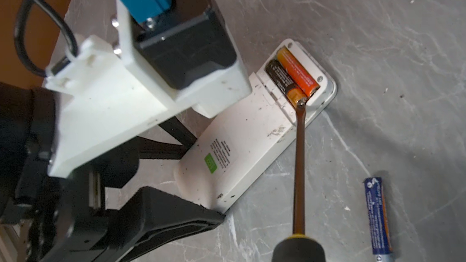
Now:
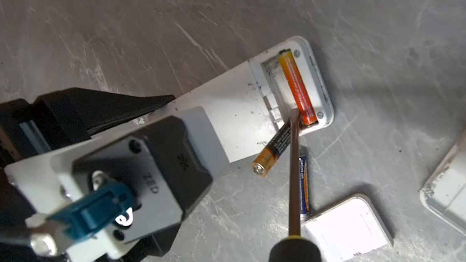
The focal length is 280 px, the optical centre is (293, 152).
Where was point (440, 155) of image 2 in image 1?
out of view
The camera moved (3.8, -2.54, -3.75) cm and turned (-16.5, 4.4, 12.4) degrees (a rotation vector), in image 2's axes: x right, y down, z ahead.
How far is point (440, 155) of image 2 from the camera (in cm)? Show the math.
In image 1: out of view, so can't triangulate
Depth: about 15.9 cm
